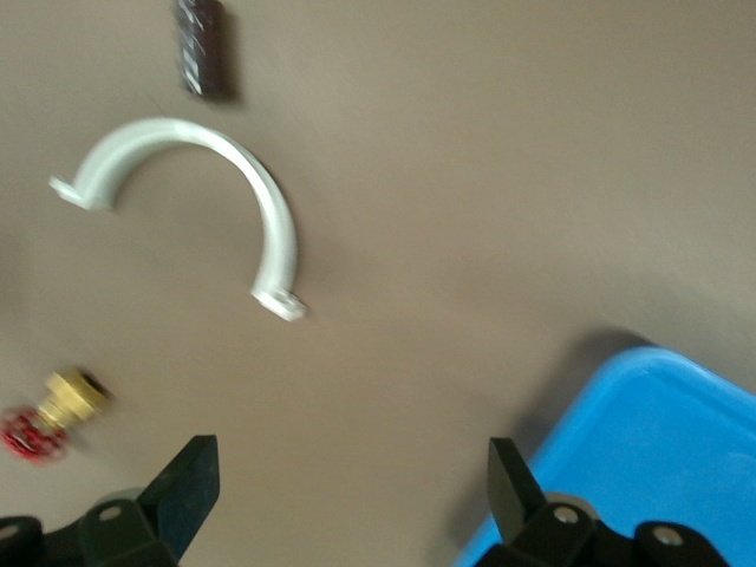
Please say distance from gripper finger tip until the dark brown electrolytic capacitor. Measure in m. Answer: ~0.268 m
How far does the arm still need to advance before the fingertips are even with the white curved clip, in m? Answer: ~0.178 m
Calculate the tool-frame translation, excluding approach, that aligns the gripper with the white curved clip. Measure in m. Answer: Left: 0.172 m; up: 0.151 m
